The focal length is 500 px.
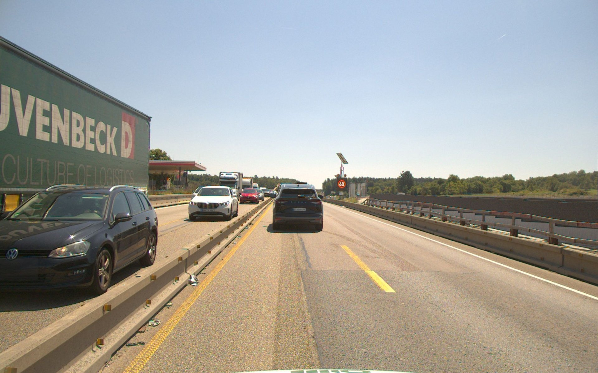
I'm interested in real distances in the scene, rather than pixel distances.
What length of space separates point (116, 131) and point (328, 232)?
24.6 feet

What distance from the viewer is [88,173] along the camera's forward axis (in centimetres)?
1335

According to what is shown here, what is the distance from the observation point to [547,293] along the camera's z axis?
7.77 metres

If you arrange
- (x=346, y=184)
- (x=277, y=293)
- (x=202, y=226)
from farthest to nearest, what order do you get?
(x=346, y=184) → (x=202, y=226) → (x=277, y=293)

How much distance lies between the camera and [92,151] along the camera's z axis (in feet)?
44.8

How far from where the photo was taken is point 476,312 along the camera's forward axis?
20.9 ft

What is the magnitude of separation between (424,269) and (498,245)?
473 cm

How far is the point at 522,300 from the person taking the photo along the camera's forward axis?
7.05m

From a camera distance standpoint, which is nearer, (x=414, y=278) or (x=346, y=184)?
(x=414, y=278)

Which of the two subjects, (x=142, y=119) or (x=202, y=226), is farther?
(x=202, y=226)

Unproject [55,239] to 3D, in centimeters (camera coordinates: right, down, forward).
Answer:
(-342, 73, 691)

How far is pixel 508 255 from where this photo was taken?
1274cm

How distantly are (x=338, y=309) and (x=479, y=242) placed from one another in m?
9.45

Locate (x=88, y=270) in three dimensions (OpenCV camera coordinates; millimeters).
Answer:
(-2969, 1146, 6925)

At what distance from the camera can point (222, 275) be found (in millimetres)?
8705

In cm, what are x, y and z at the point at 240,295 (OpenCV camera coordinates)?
(-90, 152, 715)

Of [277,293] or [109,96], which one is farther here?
[109,96]

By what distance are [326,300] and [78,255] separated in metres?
3.45

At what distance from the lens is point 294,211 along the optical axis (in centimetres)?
1685

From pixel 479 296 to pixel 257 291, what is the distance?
3.24 metres

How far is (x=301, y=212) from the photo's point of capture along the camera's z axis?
16.9 metres

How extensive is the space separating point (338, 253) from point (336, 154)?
182ft

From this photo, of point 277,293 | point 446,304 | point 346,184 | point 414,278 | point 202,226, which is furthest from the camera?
point 346,184
